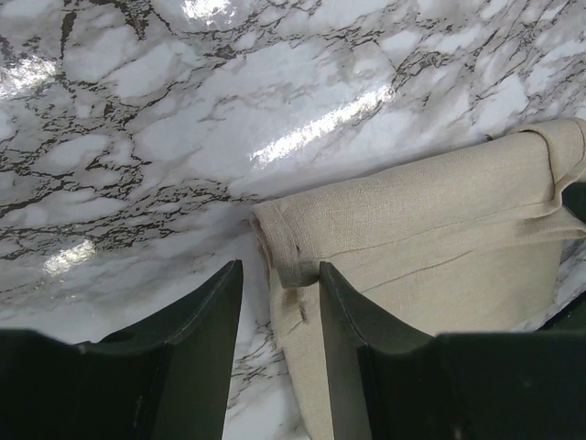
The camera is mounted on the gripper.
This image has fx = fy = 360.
how far away is the spot at (19,20) from the spot at (137,231)
a: 44mm b: 81mm c: 151mm
-> b
How far into the scene is the spot at (131,328), counting from the camera?
a: 118mm b: 80mm
-> b
The spot at (170,115) is how far from the camera?
a: 65mm b: 312mm c: 143mm
-> c
How much deeper does the spot at (178,279) sit in the image than the spot at (132,331)?
a: 140mm b: 212mm c: 92mm
-> c
between the spot at (137,231) and the spot at (19,20) which is further from camera
a: the spot at (137,231) b: the spot at (19,20)
-> a
Range to the spot at (143,113)?
a: 30mm b: 297mm c: 64mm d: 138mm
-> d
